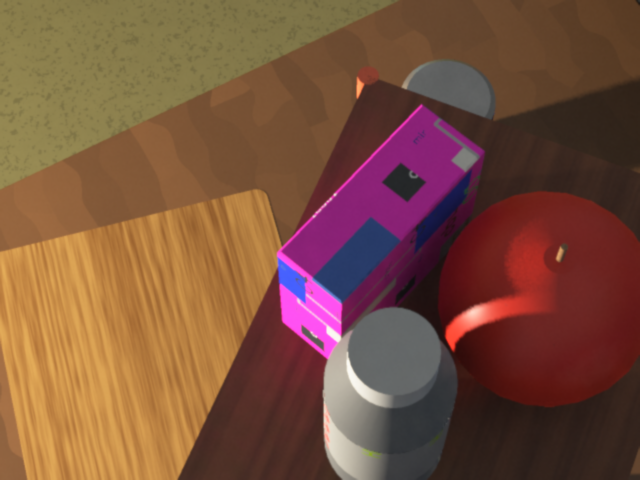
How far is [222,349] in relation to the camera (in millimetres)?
1047

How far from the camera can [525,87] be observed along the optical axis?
3.728 feet

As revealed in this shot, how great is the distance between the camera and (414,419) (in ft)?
1.570

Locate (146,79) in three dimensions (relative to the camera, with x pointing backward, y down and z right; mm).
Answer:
(-2137, -236, -255)

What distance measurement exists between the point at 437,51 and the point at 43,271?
0.352 meters

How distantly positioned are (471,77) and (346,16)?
1.204 m

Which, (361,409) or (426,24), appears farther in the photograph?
(426,24)

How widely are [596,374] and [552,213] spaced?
0.059m

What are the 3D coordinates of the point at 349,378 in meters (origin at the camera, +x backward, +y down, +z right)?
(-0.478, 0.046, 0.010)

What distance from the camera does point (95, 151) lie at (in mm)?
1115

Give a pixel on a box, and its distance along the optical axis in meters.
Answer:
(380,230), 0.515 meters

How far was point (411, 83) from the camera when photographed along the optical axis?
998 mm

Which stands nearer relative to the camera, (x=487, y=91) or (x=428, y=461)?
(x=428, y=461)

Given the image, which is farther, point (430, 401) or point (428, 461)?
point (428, 461)

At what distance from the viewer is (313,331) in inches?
21.78

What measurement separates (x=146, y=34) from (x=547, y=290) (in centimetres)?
173.2

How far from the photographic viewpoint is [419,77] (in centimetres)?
99.9

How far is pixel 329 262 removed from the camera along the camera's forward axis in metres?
0.510
